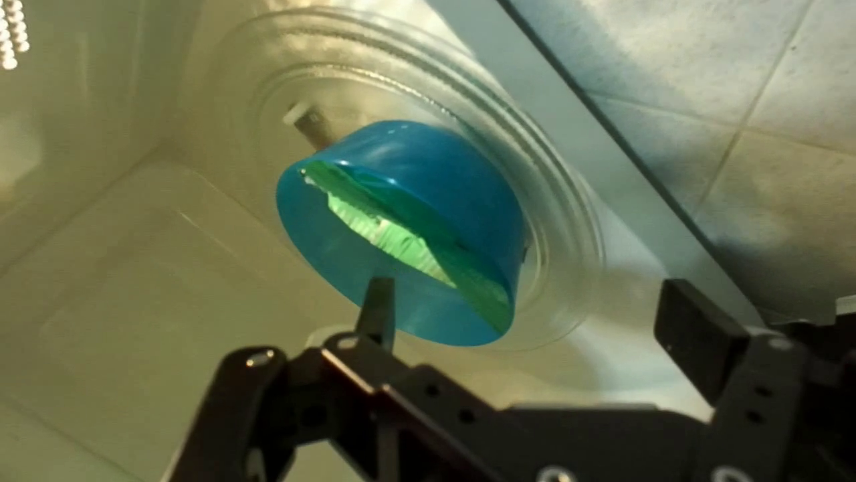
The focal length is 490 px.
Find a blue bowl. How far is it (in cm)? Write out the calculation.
Location: (434, 171)
Edges: (304, 159), (517, 283)
Size in pixels = sqrt((517 - 304)^2 + (283 - 159)^2) = 246 px
Real size ≈ 9.6 cm
Distance from the camera = focal length * real size / size in pixels = 490 * 9.6 / 246 = 19.1 cm
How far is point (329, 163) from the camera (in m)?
0.18
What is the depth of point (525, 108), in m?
0.20
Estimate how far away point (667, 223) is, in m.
0.23
